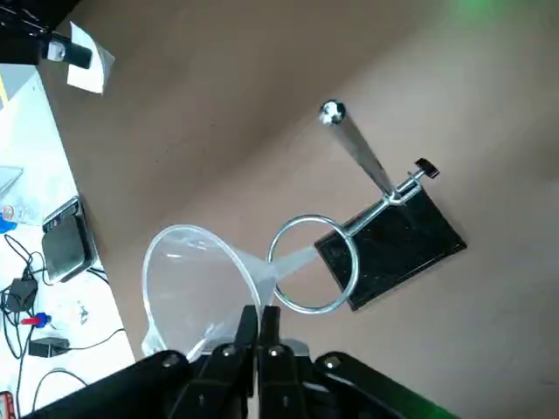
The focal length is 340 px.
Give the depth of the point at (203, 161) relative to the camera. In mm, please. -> around 750 mm
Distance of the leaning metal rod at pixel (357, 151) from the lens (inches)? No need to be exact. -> around 7 in
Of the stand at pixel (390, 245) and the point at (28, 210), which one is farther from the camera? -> the point at (28, 210)
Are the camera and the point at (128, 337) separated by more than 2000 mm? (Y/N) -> N
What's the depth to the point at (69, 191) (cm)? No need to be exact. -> around 92 cm
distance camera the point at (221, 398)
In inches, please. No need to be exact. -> around 3 in
